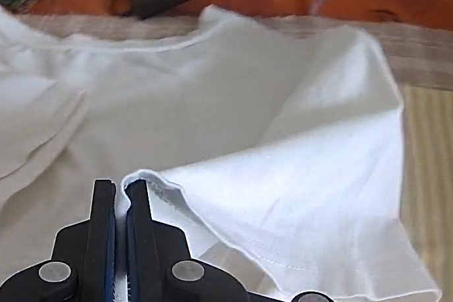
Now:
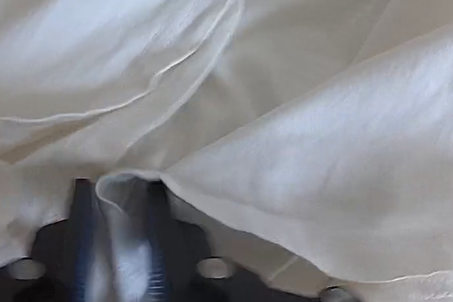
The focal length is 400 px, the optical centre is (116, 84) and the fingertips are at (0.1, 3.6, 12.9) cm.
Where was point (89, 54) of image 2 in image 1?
out of view
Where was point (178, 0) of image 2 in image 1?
[43, 98]
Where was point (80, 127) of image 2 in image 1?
out of view
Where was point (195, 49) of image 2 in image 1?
[53, 134]
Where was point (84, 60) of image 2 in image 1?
out of view
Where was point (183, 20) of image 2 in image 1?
[46, 113]
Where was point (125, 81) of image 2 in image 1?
[7, 158]
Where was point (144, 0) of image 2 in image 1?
[21, 99]
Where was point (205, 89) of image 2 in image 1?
[62, 163]
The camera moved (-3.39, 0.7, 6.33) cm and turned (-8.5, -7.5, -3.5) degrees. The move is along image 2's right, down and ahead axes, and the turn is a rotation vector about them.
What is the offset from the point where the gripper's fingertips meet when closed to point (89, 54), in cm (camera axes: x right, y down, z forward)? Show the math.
Match in image 1: out of view, so can't triangulate
Estimated depth ≈ 14.9 cm
Right of the camera = (x - centre x) * depth / focal length = (89 - 116) * 14.9 / 400 = -1.0 cm
Down from the camera = (y - centre y) * depth / focal length = (54 - 84) * 14.9 / 400 = -1.1 cm
From the fingertips = (right, down, depth) - fingertips = (-1.0, -1.1, 14.9) - (0.1, 3.6, 12.9) = (-1.1, -4.7, 2.0) cm
If I closed now, would that point be between the fingertips? no
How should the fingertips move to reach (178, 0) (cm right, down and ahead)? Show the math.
Match in image 1: (43, 98)
Lens distortion: small
With the camera's turn undone = (43, 98) rotated by (8.5, 7.5, 3.5) degrees = (97, 36)
Parallax in x = 97 - 178 = -81 px
Pixels from centre = 97 - 116 = -19 px
Depth = (focal length * move right - pixels from centre * move ahead) / parallax = (400 * (-3.39) - (-19) * 6.33) / (-81) = (-1356 - (-120.27)) / (-81) = -1235.73 / (-81) = 15.3 cm
Right of the camera = (x - centre x) * depth / focal length = (178 - 116) * 15.3 / 400 = 2.4 cm
Down from the camera = (y - centre y) * depth / focal length = (0 - 84) * 15.3 / 400 = -3.2 cm
From the fingertips = (right, down, depth) - fingertips = (2.4, -3.2, 15.3) - (0.1, 3.6, 12.9) = (2.3, -6.8, 2.4) cm
If I closed now, would that point be between the fingertips? no
